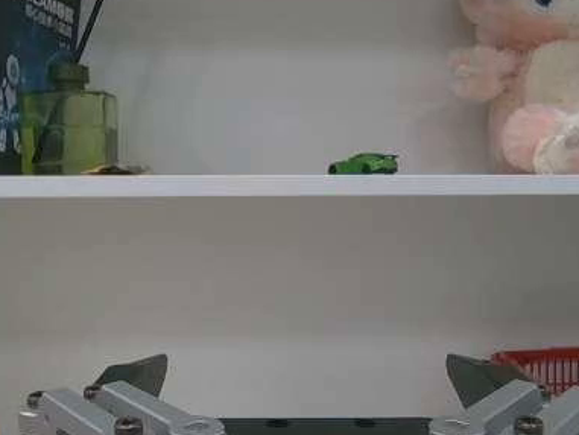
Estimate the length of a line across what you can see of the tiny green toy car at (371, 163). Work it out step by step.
Physical size ~ 7.2 cm
Edges: (333, 163), (397, 163)
Apparent size = 397 - 333 = 64 px
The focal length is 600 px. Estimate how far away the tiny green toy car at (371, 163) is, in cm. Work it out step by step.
Depth = focal length * physical size / apparent size = 600 * 7.2 / 64 = 67.5 cm
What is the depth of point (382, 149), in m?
0.775
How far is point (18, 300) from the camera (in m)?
0.755
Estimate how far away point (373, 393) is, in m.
0.798
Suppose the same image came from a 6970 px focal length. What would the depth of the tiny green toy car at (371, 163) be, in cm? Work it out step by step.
Depth = focal length * physical size / apparent size = 6970 * 7.2 / 64 = 784.1 cm
